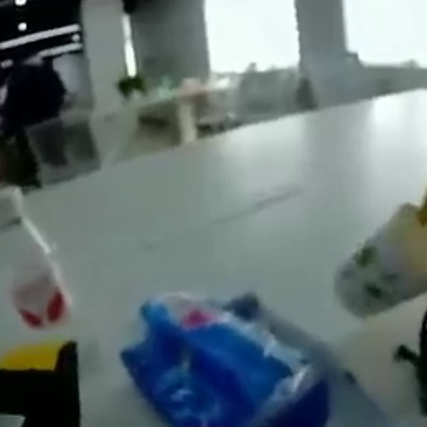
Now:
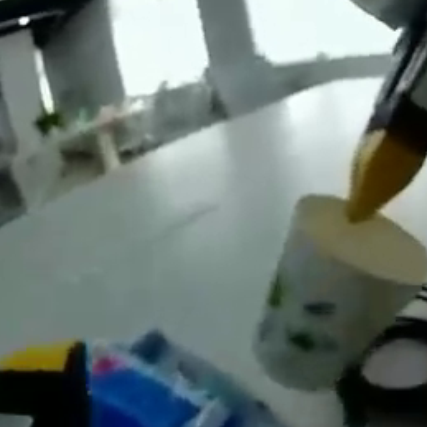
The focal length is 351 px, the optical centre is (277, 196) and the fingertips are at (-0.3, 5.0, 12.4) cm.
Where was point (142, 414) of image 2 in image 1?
[240, 368]
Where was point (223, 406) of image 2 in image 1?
[314, 371]
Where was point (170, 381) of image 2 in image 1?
[263, 342]
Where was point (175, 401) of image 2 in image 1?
[267, 361]
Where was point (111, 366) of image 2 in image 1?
[203, 321]
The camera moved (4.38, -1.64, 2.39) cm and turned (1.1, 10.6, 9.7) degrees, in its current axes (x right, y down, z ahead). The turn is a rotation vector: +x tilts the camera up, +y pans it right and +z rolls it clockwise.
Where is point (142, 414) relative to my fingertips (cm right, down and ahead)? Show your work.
Match in image 1: (240, 368)
Lens distortion: too large to triangulate
Estimated depth ≈ 17.9 cm
Right of the camera ≈ -8.6 cm
Down from the camera ≈ 13.8 cm
From the fingertips = (right, down, depth) - fingertips = (-8.6, 13.8, 17.9) - (-0.3, 5.0, 12.4) = (-8.3, 8.8, 5.5) cm
Between the fingers? no
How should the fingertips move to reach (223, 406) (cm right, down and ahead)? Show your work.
Match in image 1: (314, 371)
Lens distortion: too large to triangulate
Estimated depth ≈ 21.0 cm
Right of the camera ≈ -3.8 cm
Down from the camera ≈ 14.6 cm
From the fingertips = (right, down, depth) - fingertips = (-3.8, 14.6, 21.0) - (-0.3, 5.0, 12.4) = (-3.5, 9.6, 8.6) cm
Between the fingers? no
